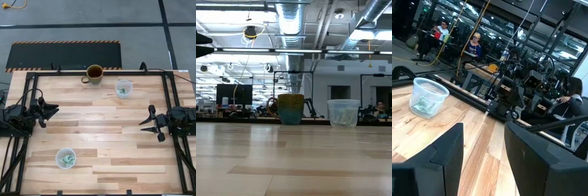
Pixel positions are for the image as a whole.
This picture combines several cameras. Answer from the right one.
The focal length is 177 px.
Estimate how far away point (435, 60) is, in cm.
447.9
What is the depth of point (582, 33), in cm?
394.7
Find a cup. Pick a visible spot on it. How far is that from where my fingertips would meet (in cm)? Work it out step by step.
Where the fingertips would meet: pixel (486, 130), depth ≈ 11.0 cm
Cup: pixel (428, 97), depth ≈ 47.6 cm
Forward = object depth − fingertip depth = 47.6 − 11.0 = 36.6 cm
Right of the fingertips ≈ -12.3 cm
Down from the fingertips ≈ -2.4 cm
Total distance = √(forward² + right² + down²) = √(36.6² + (-12.3)² + (-2.4)²) = 38.7 cm
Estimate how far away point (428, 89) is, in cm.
53.1
